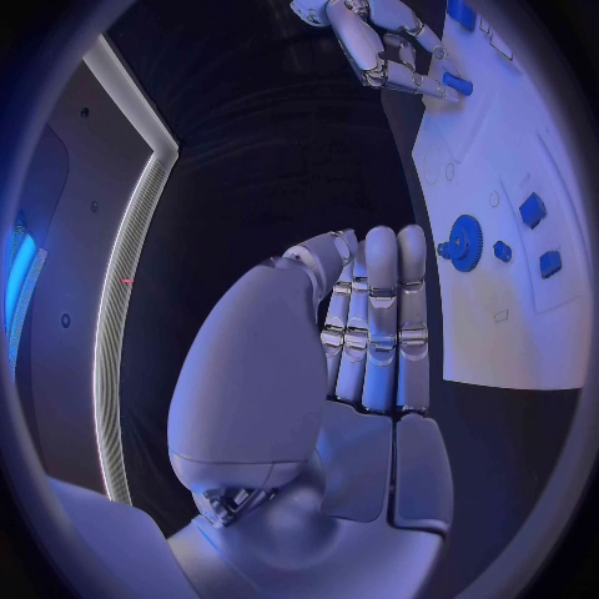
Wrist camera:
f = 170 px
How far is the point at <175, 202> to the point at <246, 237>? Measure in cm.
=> 101.5 centimetres
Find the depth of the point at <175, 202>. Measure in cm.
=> 112.5 centimetres
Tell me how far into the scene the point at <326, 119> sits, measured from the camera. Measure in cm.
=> 76.5 centimetres
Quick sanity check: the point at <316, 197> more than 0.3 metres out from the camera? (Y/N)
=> Y
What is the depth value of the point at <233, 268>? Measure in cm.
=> 75.6 centimetres
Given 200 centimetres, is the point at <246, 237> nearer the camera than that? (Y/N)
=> Y
